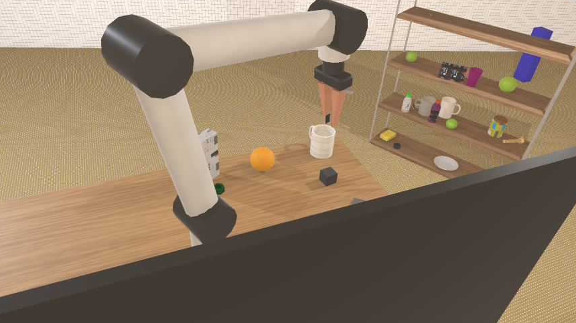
Q1. distance camera the surface at (331, 179)
A1. 1.28 meters

Q2. What distance separates the cube at (328, 176) from the camera?
A2. 1.27 meters

Q3. Please tell me the depth of the mug at (321, 144) as seen from the camera.
A3. 1.36 meters

Q4. How much depth separates the surface at (257, 214) from the surface at (338, 130)?
A4. 1.72 meters

Q5. Please report the distance between the lens and the surface at (432, 278).
A5. 0.69 meters

